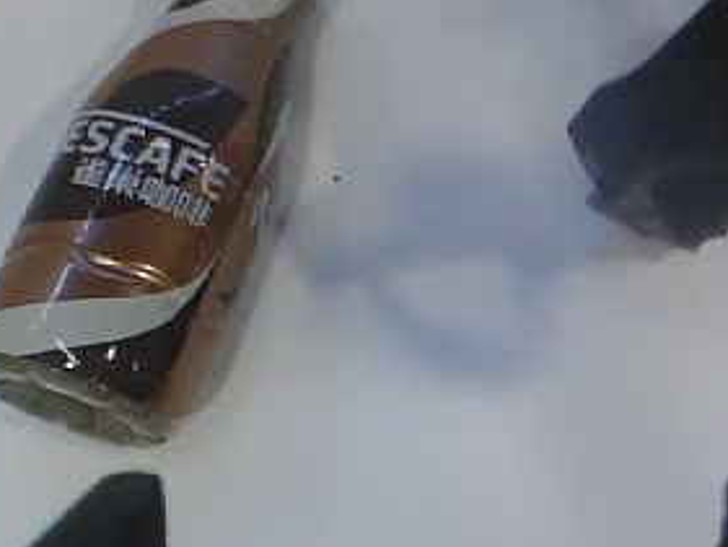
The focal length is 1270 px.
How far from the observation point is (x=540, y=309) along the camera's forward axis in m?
0.37

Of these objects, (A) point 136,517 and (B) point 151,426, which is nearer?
(A) point 136,517

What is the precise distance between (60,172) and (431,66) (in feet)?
0.42

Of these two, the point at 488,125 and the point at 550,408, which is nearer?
the point at 550,408

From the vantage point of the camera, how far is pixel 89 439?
35.0 cm

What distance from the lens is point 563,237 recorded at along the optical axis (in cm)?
37.9

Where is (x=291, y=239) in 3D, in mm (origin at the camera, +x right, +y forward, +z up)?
(-21, 373, 10)

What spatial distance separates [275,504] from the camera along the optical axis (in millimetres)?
348

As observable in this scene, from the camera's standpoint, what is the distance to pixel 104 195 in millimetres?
312

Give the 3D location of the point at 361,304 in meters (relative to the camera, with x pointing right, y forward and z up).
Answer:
(-0.001, 0.368, -0.009)

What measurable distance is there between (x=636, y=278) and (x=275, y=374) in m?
0.11

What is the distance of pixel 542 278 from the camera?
37.4 cm

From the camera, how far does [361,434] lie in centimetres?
35.6

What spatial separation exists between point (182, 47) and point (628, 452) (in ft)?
0.54

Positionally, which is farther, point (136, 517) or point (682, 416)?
point (682, 416)

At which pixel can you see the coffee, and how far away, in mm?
(151,203), 312 mm

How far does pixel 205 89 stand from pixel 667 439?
161 millimetres

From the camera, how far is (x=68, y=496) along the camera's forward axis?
0.34 meters
